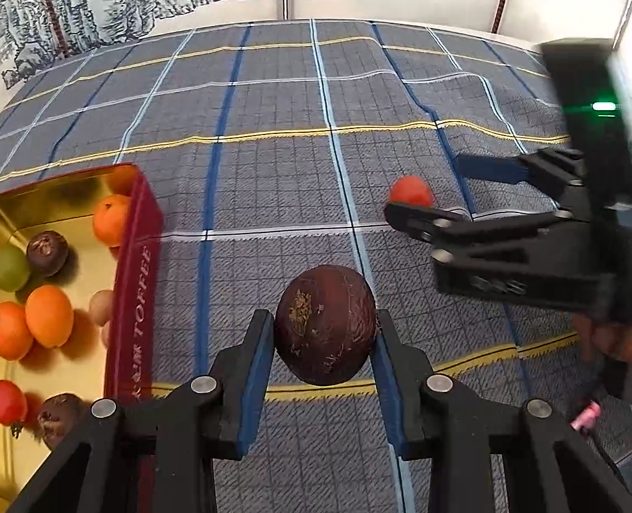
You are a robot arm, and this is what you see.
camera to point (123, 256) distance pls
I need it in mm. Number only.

168

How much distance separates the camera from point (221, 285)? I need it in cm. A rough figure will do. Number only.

21

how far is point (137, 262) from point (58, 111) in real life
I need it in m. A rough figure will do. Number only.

0.36

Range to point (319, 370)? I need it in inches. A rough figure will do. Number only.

4

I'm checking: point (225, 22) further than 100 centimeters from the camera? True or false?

false

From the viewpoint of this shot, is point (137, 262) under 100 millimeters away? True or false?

false

